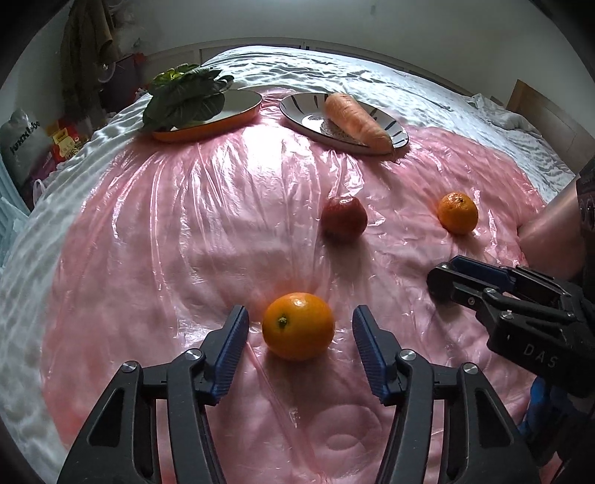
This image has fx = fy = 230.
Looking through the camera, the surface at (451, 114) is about 49.6 centimeters away.
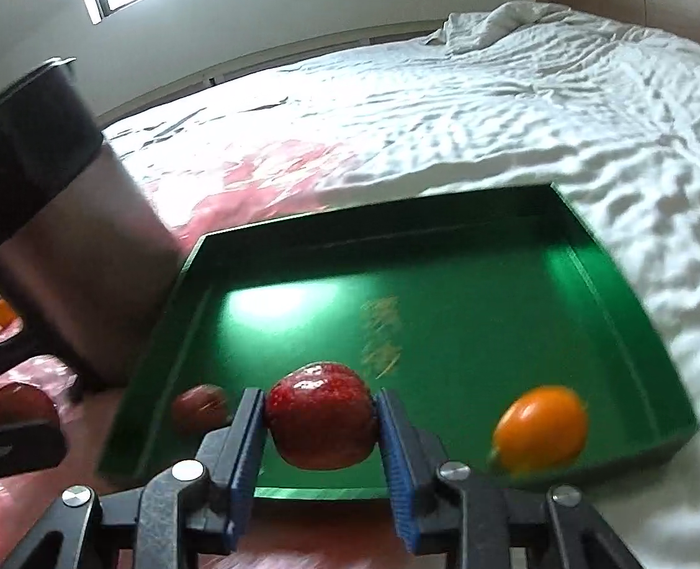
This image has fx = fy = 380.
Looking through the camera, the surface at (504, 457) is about 14.2 centimeters away.
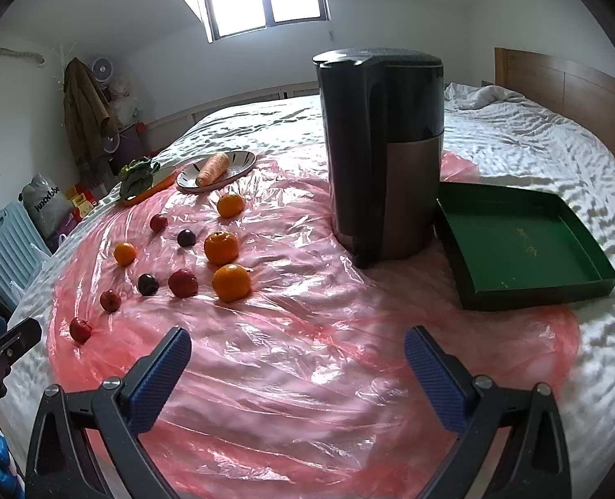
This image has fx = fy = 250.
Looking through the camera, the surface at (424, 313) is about 21.2 centimeters away.
